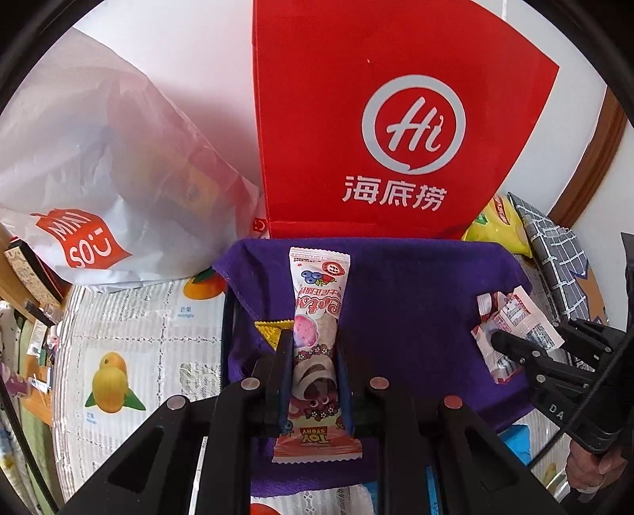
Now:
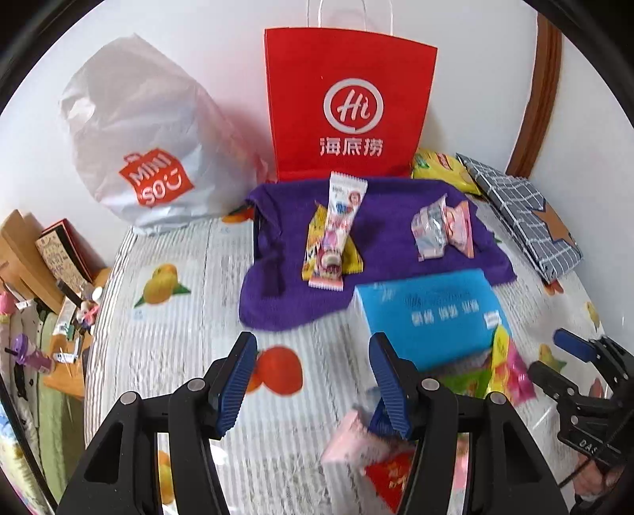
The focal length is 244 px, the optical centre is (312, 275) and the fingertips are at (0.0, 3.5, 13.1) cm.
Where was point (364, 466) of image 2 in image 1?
out of view
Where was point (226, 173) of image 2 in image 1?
[179, 228]
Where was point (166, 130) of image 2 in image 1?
[57, 179]
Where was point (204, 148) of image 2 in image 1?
[129, 201]
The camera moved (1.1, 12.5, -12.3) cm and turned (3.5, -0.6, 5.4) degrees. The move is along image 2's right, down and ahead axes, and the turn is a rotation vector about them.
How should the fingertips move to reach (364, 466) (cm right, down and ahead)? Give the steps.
Match in image 1: out of view, so can't triangulate
Depth by eye ~ 14.9 cm
Right of the camera ~ 4.2 cm
Down from the camera ~ 15.4 cm
From the fingertips = (right, down, depth) - fingertips = (4.2, 15.4, 14.9) - (0.0, 3.5, 13.1) = (4.2, 11.9, 1.8) cm
Would the fingertips close on that exact spot? no
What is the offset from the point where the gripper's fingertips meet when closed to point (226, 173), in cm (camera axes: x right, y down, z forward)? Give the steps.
Match in image 1: (179, 228)
Lens distortion: too large to triangulate
Depth by eye ~ 29.7 cm
Right of the camera ~ -11.8 cm
Down from the camera ~ -13.9 cm
From the fingertips = (right, down, depth) - fingertips = (-11.8, -13.9, 29.7) - (0.0, 3.5, 13.1) = (-11.8, -17.4, 16.6) cm
Would the fingertips close on that exact spot? no
